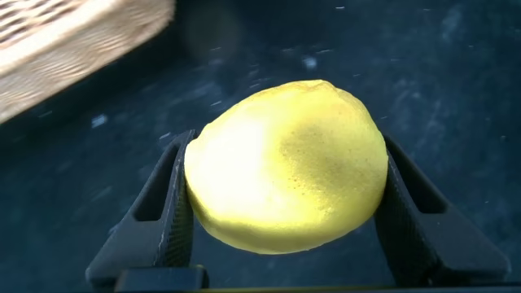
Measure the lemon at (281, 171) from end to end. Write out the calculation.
Physical size: about 6.9 cm
Edges: (193, 207), (379, 132)
Apparent size = sqrt((379 - 193)^2 + (207 - 132)^2) = 201 px
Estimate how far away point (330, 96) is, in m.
0.086
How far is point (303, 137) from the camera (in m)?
0.078
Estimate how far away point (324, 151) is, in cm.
7.8
